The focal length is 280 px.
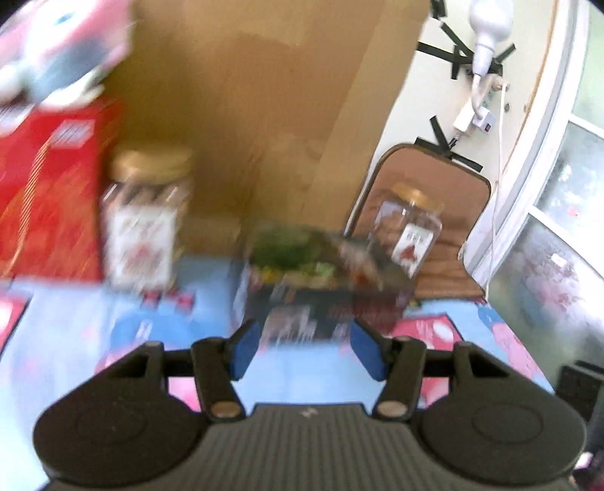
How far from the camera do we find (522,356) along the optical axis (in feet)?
1.28

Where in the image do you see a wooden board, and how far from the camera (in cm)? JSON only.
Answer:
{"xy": [264, 94], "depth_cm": 31.4}

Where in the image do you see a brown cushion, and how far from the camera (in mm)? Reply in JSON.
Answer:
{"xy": [453, 196], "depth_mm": 512}

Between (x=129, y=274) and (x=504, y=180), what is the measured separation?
0.76 m

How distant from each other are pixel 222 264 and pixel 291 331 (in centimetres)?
14.5

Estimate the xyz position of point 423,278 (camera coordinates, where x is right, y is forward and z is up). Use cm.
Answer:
(22.2, 51.1, -3.6)

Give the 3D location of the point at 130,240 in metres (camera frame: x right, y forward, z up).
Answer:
(-0.170, 0.227, 0.018)

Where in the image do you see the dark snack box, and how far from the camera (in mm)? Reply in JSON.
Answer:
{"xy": [321, 280], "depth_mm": 260}

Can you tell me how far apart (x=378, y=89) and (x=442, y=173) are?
0.21 meters

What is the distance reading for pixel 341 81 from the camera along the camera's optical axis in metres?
0.33

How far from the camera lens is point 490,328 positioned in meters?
0.44

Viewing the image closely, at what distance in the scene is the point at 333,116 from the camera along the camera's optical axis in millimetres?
362

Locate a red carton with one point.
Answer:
(49, 189)

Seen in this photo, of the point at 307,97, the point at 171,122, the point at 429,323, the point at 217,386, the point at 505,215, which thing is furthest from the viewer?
the point at 505,215

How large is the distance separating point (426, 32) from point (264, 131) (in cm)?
31.5

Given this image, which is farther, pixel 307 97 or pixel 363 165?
pixel 363 165

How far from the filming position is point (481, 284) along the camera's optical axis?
0.61 metres

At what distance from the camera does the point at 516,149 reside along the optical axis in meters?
0.51

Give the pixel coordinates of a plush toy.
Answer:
(57, 49)

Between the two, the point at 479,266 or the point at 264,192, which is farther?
the point at 479,266

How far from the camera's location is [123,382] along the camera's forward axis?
2.27 inches

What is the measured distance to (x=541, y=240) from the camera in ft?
1.56
